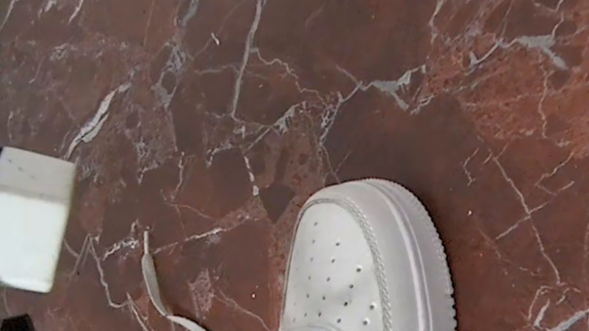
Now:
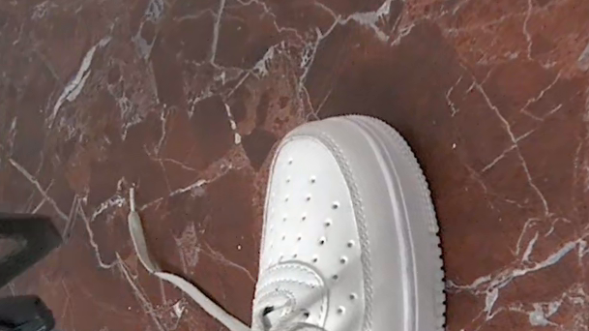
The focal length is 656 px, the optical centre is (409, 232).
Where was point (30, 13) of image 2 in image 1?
[48, 53]
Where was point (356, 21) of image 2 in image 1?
[377, 88]
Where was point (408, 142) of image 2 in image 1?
[426, 207]
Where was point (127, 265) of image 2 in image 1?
[137, 306]
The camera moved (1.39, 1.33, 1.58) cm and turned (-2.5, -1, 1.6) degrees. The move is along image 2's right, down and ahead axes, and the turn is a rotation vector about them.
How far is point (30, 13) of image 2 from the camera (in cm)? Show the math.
Same point in image 1: (48, 53)
Lens distortion: small, but non-square pixels can throw off triangulation
Depth by eye ≈ 60.0 cm
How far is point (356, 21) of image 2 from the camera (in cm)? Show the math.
Same point in image 1: (377, 88)
Lens distortion: small, but non-square pixels can throw off triangulation
Depth by eye ≈ 33.7 cm
